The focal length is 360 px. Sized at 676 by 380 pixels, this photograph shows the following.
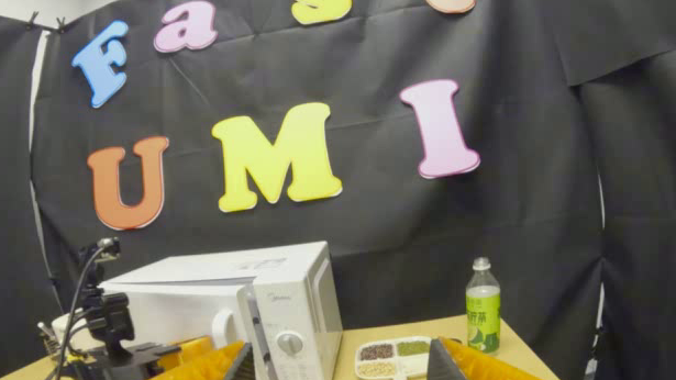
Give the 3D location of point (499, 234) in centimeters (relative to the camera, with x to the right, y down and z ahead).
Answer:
(41.7, 12.6, 83.5)

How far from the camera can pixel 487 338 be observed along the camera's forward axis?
0.521 m

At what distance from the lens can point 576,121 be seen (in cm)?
79.1

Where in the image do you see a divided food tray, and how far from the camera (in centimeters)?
(395, 358), 58.8 centimeters

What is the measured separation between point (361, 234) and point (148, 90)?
0.832m

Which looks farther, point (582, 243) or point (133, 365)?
point (582, 243)

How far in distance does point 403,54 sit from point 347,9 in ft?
0.805

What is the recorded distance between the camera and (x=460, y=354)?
0.126 meters

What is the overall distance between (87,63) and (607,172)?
1.671 meters

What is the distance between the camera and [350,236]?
885 mm

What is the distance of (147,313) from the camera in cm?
48.2

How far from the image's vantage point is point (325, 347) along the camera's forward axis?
54.0 cm

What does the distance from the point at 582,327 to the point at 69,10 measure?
241.2 centimetres

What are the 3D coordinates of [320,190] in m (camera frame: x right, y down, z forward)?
(-0.045, 0.001, 0.906)

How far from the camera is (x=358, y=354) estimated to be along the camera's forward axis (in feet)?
2.052

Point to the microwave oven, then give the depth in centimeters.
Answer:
[247, 306], 46.9 centimeters

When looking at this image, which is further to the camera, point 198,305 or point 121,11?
point 121,11

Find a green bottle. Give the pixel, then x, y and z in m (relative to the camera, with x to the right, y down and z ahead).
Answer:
(484, 317), at (0.247, 0.240, 0.519)

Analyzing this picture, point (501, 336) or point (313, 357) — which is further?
point (501, 336)

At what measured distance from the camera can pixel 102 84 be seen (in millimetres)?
959
